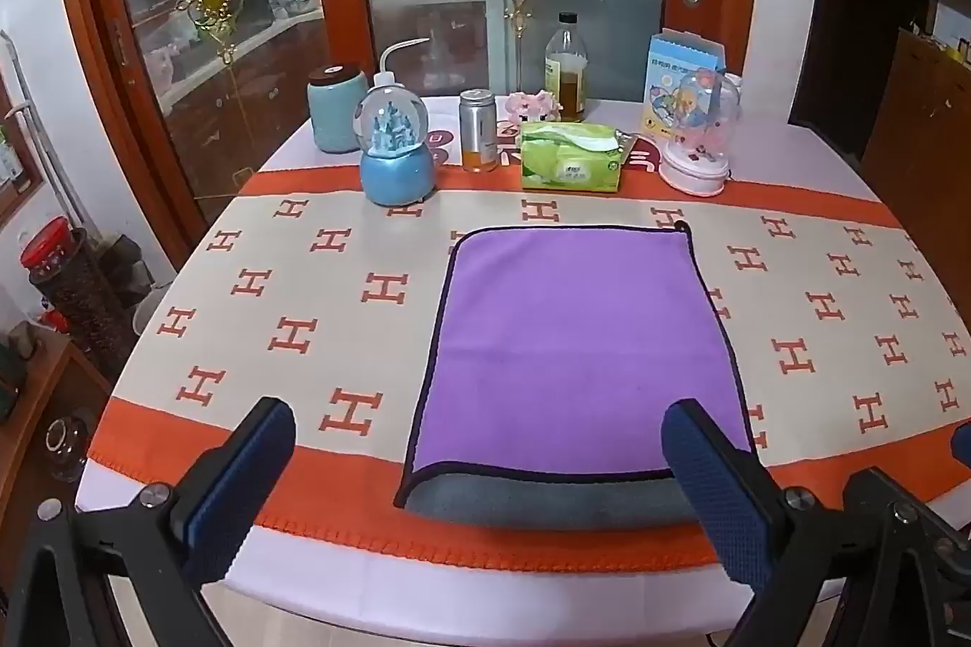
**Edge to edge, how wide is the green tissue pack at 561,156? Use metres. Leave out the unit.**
0.133

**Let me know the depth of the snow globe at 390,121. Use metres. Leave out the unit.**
0.519

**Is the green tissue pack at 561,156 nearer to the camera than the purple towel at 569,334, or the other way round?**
purple towel

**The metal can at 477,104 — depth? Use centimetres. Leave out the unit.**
56.6

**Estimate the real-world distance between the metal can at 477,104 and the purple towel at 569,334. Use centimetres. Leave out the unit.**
34.1

